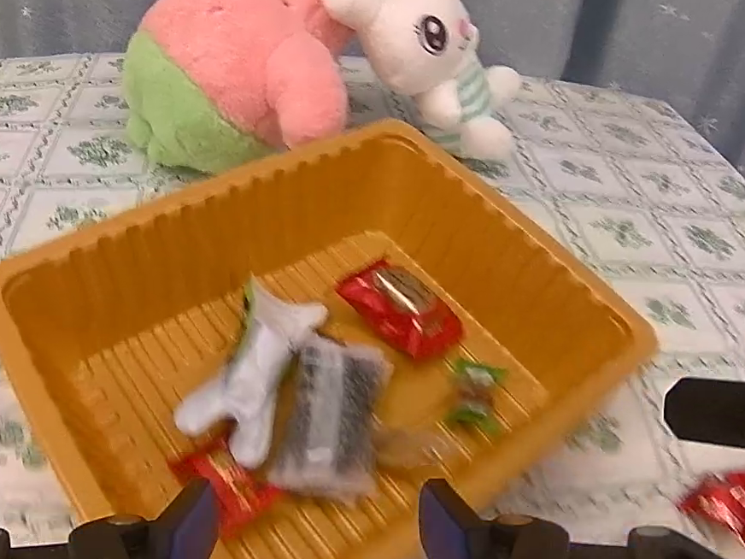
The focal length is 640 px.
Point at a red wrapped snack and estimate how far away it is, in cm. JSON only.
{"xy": [401, 314], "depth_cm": 33.3}
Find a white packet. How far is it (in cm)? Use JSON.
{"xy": [251, 378], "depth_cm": 29.7}
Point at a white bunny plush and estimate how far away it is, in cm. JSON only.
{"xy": [439, 44], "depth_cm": 41.9}
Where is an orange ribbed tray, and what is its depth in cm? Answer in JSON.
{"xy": [183, 198], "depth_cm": 31.6}
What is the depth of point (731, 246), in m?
0.47
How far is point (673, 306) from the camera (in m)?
0.41
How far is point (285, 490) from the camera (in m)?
0.28
